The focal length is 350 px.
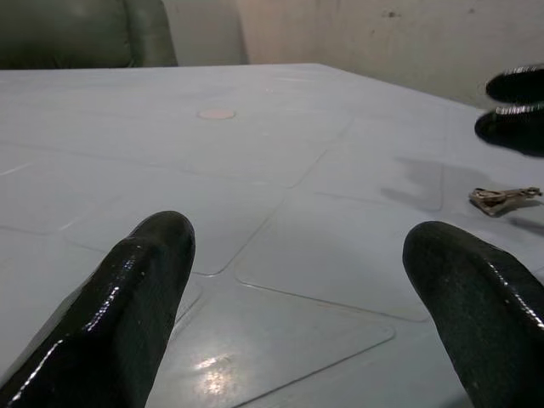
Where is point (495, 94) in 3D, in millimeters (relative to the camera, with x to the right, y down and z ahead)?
(147, -72, 230)

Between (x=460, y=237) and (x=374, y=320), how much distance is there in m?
0.087

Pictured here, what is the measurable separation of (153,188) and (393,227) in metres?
0.176

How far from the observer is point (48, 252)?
0.628ft

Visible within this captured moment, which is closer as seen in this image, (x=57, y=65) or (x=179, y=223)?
(x=179, y=223)

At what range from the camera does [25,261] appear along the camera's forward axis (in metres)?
0.184

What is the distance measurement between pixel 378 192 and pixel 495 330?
0.207m

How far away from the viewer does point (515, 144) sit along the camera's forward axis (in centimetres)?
18.5

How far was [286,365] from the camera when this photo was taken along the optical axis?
0.450 feet

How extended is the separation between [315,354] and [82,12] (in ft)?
4.140

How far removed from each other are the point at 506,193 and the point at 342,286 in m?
0.166

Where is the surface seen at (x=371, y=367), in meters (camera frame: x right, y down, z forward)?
(0.038, 0.066, 0.136)

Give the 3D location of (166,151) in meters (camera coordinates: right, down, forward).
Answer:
(-0.103, -0.048, 0.325)

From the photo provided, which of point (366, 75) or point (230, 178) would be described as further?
point (366, 75)

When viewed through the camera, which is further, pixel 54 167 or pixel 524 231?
pixel 54 167

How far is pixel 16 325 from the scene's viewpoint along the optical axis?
0.484 ft

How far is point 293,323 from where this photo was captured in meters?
0.156

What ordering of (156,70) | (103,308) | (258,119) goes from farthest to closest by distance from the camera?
(156,70), (258,119), (103,308)

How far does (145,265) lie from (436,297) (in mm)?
70

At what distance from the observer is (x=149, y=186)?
0.862 ft

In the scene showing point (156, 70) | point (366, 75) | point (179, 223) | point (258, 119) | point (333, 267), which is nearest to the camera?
point (179, 223)

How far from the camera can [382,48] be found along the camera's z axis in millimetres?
891

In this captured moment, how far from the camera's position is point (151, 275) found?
70mm
